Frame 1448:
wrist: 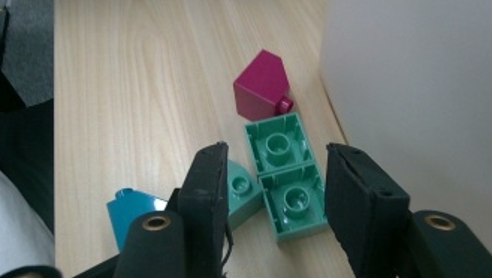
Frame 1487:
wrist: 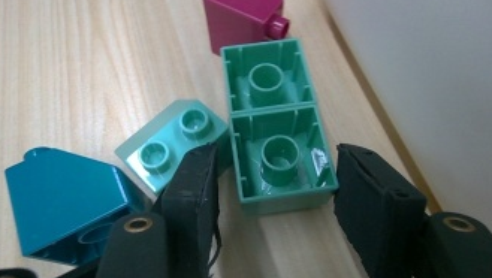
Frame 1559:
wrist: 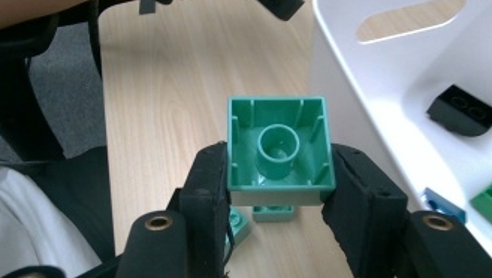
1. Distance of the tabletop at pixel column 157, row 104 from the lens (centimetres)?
~34.0 centimetres
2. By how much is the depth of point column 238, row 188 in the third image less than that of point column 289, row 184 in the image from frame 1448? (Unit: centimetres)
7.9 centimetres
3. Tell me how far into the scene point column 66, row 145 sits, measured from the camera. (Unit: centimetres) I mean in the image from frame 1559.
~108.7 centimetres
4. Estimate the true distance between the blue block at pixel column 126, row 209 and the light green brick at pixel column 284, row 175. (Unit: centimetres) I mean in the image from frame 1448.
~7.9 centimetres
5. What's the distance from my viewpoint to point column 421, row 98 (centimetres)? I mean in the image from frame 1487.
~10.5 centimetres
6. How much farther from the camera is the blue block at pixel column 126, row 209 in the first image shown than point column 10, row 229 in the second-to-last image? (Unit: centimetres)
3.2 centimetres
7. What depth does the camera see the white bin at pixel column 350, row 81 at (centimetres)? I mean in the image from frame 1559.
~14.3 centimetres
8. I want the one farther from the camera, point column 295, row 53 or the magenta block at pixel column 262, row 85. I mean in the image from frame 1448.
Point column 295, row 53
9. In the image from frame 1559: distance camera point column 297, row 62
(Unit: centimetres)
~35.8 centimetres
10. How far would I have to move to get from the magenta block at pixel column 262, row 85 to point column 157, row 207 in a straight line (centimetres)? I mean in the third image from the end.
~8.6 centimetres
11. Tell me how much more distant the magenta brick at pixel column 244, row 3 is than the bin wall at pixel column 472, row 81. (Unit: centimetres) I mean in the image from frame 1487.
~4.6 centimetres
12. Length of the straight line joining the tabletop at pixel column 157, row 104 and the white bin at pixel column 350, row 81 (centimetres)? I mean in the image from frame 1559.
~24.1 centimetres
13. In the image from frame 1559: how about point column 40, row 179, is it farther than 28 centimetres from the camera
Yes
